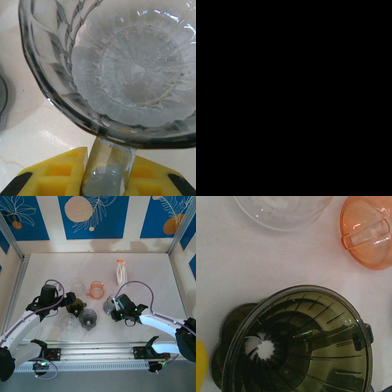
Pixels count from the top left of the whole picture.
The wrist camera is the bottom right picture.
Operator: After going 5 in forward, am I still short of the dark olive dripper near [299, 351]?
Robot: nope
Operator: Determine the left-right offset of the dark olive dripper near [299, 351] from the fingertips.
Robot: left: 0.013 m
